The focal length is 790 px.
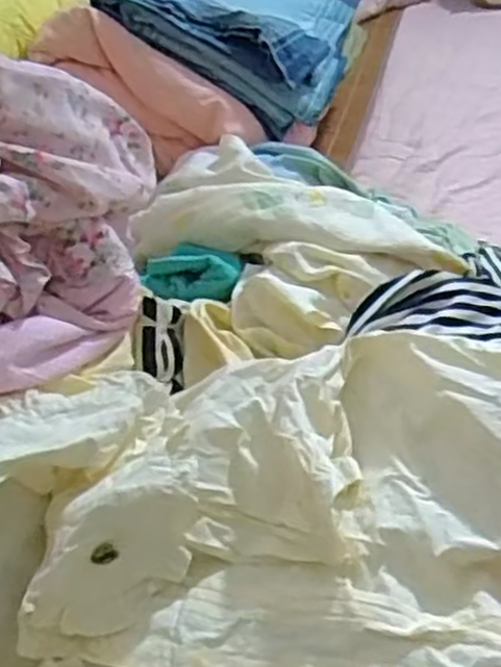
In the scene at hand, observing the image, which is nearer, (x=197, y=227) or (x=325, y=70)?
(x=197, y=227)

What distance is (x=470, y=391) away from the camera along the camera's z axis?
1.774ft

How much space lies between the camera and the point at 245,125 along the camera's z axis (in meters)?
0.871

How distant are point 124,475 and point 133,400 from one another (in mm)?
56

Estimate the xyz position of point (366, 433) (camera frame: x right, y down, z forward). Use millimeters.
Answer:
(85, 72, 582)

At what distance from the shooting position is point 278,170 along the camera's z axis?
0.865 metres

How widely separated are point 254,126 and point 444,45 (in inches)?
26.06

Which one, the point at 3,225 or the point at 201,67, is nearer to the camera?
the point at 3,225

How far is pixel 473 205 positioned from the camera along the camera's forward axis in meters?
0.981

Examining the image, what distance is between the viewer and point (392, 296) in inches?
28.49

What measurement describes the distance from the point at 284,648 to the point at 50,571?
15.3 centimetres

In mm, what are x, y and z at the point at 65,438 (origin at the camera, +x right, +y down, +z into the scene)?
(-122, 69, 532)

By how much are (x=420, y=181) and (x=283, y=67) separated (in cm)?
26.4

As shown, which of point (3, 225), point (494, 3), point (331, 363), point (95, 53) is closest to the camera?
point (3, 225)

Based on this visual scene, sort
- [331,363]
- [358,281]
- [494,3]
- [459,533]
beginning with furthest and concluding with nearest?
1. [494,3]
2. [358,281]
3. [331,363]
4. [459,533]

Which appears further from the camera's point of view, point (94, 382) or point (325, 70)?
point (325, 70)

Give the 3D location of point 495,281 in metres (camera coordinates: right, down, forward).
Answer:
(0.244, -0.052, 0.777)

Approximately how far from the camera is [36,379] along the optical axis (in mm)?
568

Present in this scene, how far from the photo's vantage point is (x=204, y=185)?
2.621 ft

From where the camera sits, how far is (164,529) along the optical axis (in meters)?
0.542

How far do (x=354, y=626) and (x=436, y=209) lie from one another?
62.0cm

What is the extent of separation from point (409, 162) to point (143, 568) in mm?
731

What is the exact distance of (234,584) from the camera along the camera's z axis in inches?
21.49
